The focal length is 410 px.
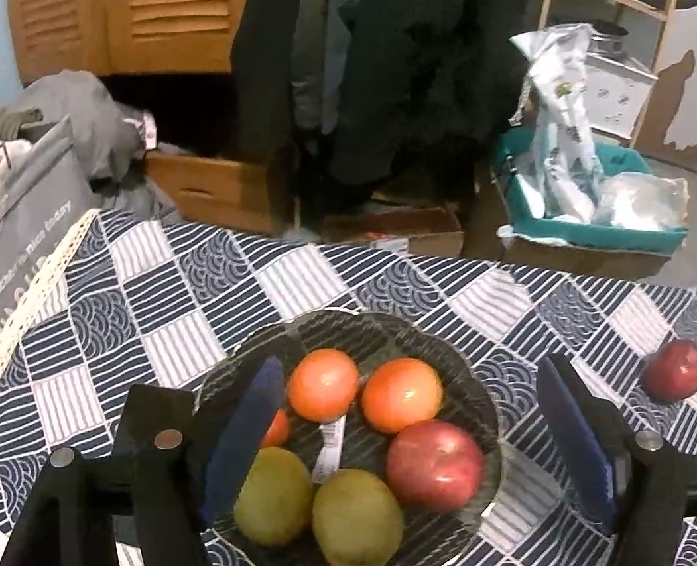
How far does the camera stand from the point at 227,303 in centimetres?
42.5

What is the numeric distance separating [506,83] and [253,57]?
41.2 centimetres

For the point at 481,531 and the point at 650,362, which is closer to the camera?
the point at 481,531

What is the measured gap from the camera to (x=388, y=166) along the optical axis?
2.127 ft

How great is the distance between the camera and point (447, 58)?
58.3 cm

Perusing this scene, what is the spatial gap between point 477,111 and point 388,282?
37.1 cm

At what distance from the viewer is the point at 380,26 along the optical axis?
18.44 inches

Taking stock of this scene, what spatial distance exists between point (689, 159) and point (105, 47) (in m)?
2.33

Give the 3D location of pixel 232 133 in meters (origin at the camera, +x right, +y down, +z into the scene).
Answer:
(-0.279, -0.339, 0.876)

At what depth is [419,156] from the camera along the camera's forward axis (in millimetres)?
713

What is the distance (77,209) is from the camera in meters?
0.48

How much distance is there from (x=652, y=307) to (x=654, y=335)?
3.7 centimetres

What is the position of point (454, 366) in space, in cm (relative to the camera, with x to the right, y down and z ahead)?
(8.9, 7.3, 33.5)

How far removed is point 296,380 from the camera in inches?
12.71

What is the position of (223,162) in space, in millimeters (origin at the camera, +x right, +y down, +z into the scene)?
(-280, -256, 833)

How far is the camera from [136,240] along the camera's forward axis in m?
0.45

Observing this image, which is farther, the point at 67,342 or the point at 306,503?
the point at 67,342

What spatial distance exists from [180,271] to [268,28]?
389 mm

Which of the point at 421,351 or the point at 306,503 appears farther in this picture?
the point at 421,351

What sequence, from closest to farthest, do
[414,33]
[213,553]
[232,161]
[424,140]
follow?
[213,553] → [414,33] → [424,140] → [232,161]

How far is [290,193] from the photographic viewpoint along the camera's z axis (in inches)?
37.64

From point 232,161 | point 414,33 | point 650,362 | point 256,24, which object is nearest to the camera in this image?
point 650,362

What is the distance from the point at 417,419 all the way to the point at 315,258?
0.704 ft
